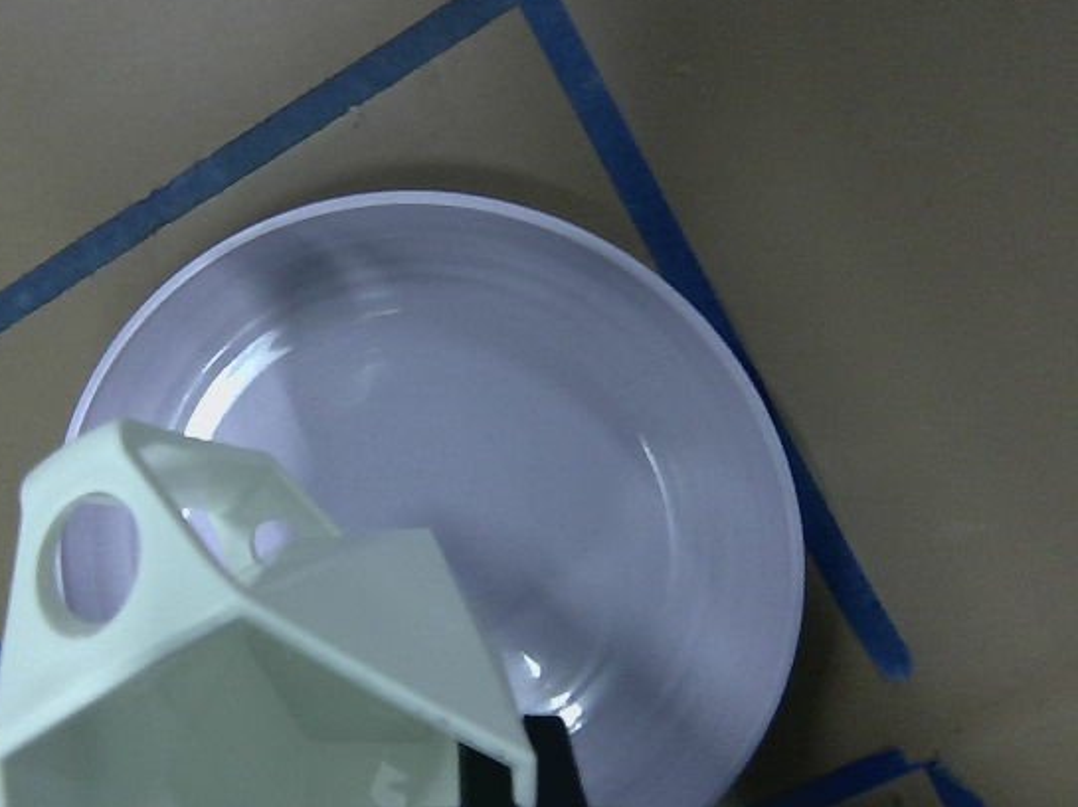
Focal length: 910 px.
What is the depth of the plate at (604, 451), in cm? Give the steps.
Actual size ≈ 18.2 cm
Opposite edges: (211, 249), (791, 658)
Size in the image = sqrt((791 - 211)^2 + (658 - 249)^2) = 710 px
Distance from the camera = focal length * actual size / size in the image = 910 * 18.2 / 710 = 23.3 cm
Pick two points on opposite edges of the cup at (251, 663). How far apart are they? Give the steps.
Actual size ≈ 8.6 cm
Opposite edges: (0, 663), (495, 663)
Size in the image = 495 - 0 = 495 px
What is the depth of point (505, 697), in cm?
15.9
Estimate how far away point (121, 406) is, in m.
0.247
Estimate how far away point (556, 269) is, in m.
0.234
